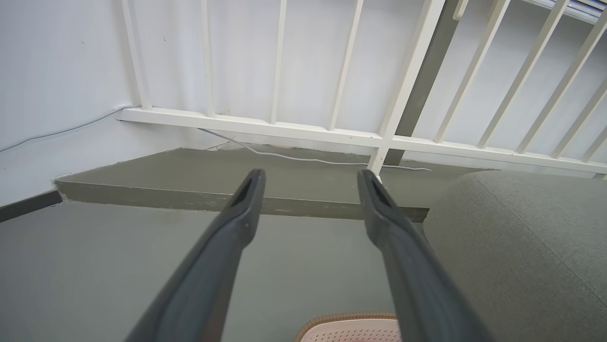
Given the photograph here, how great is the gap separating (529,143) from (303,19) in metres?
0.942

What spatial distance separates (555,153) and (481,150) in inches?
13.97

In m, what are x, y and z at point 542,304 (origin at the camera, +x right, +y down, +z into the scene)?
(0.379, 0.224, 0.344)

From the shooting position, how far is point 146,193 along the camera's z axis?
0.671 m

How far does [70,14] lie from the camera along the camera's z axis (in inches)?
19.25

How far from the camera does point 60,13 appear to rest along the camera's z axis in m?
0.475

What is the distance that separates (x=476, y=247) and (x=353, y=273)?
29.8cm

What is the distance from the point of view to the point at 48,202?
632 mm

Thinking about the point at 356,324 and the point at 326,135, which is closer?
the point at 356,324

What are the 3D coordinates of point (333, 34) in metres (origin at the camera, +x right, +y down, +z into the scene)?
(0.105, -0.458, 0.823)

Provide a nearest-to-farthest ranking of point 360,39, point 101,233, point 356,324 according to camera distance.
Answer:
point 356,324, point 101,233, point 360,39

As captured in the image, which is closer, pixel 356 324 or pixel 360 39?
pixel 356 324

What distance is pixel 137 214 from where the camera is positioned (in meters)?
0.670

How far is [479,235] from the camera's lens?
47.5 centimetres

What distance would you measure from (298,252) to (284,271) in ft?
0.227

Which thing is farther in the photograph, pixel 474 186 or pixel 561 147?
pixel 561 147

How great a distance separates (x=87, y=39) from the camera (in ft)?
1.749

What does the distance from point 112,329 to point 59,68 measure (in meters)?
0.597

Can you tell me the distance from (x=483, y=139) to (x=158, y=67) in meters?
1.111

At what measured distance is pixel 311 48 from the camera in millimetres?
840

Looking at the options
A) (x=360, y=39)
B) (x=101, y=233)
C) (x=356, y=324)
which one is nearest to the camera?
(x=356, y=324)

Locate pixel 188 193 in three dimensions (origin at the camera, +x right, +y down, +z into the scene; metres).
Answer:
(-0.340, 0.088, 0.685)

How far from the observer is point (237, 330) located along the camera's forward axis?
477 millimetres
